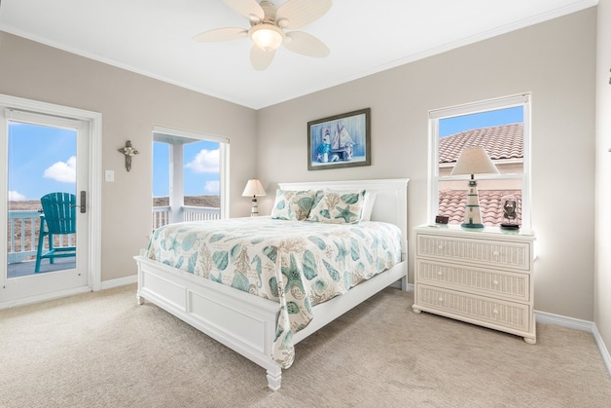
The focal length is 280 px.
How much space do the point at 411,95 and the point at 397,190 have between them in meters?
1.05

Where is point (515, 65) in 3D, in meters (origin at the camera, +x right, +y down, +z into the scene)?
(1.86, -1.22, 2.48)

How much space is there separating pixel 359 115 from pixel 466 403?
296cm

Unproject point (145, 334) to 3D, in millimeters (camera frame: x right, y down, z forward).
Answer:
(-1208, 984, 2124)

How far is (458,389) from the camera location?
153 centimetres

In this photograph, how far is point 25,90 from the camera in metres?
2.67

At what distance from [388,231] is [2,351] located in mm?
3114

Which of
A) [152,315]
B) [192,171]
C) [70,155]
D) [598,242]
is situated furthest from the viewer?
[192,171]

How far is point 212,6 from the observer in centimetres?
226

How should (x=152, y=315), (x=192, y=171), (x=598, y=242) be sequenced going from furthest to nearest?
(x=192, y=171) → (x=152, y=315) → (x=598, y=242)

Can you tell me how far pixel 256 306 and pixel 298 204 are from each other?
1759mm

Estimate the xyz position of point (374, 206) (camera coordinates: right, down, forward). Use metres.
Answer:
(0.81, 0.03, 3.31)

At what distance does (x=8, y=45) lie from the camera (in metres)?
2.56

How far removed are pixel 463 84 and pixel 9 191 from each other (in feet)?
14.7

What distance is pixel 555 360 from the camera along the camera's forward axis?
1772 mm

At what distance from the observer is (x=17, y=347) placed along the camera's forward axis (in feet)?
6.39

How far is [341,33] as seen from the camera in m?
2.63

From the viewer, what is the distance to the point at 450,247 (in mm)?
2359

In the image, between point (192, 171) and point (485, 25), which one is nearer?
point (485, 25)

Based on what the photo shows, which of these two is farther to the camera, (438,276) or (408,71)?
(408,71)

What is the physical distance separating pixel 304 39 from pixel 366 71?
1423mm

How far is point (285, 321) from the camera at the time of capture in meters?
1.52
